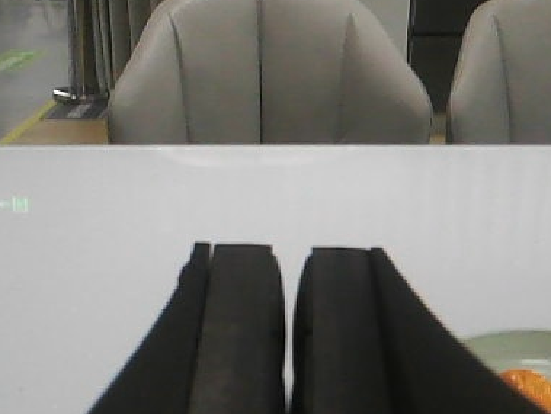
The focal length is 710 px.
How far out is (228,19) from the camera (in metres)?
1.117

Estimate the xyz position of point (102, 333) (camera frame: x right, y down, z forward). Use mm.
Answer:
(-118, 86, 505)

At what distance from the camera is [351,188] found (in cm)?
75.1

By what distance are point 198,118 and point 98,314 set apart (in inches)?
24.71

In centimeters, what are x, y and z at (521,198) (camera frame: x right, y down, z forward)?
(25.0, -0.9, 72.7)

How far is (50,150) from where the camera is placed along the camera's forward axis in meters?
0.839

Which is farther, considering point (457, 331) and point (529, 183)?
point (529, 183)

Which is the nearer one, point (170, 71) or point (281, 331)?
point (281, 331)

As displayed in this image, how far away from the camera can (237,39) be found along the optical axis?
3.689 ft

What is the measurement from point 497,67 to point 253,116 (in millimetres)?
402

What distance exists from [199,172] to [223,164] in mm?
33

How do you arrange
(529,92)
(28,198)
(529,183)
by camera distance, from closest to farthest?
(28,198), (529,183), (529,92)

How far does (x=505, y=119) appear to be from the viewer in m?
1.139

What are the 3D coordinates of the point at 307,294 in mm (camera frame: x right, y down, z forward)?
(5, 13, 105)

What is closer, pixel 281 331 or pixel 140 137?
pixel 281 331

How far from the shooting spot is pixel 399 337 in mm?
89

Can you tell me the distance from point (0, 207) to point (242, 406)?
668 millimetres

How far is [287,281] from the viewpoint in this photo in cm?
56.8

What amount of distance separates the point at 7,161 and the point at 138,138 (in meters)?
0.251

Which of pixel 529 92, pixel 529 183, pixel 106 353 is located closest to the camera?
pixel 106 353

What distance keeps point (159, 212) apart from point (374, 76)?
0.518 m

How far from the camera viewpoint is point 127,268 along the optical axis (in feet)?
1.938

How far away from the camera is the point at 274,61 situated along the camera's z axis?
44.86 inches
